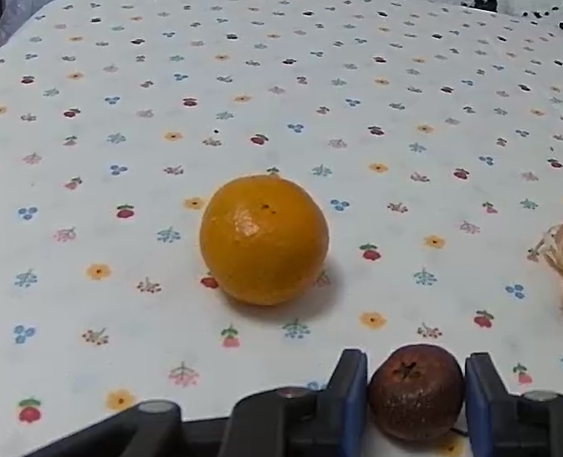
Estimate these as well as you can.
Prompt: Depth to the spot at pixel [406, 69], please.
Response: 340 millimetres

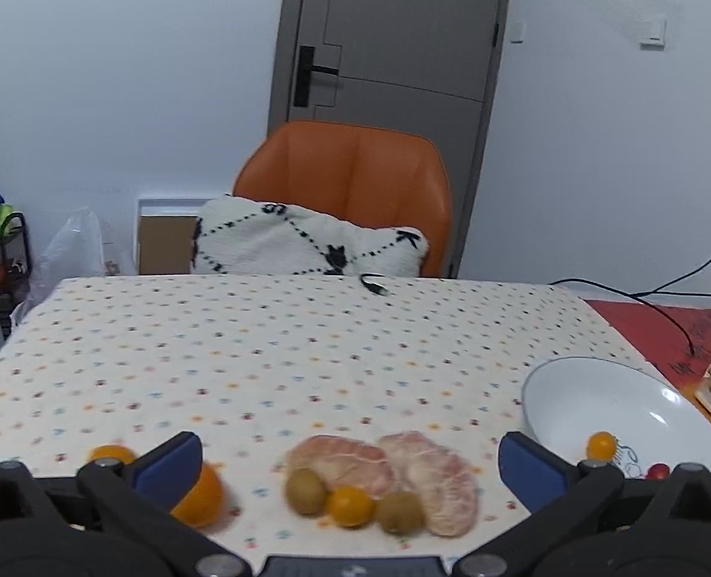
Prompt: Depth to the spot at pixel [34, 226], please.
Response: 1468 millimetres

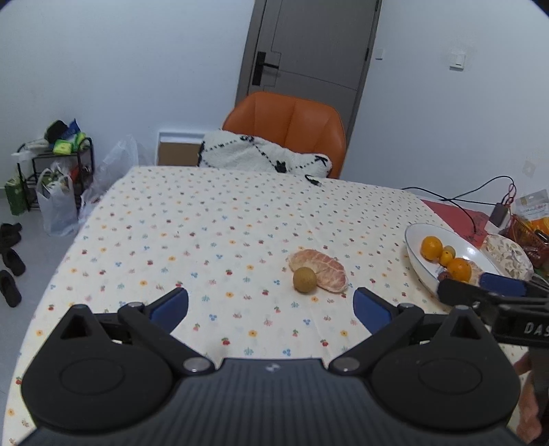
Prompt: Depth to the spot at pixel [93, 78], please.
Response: 1139 millimetres

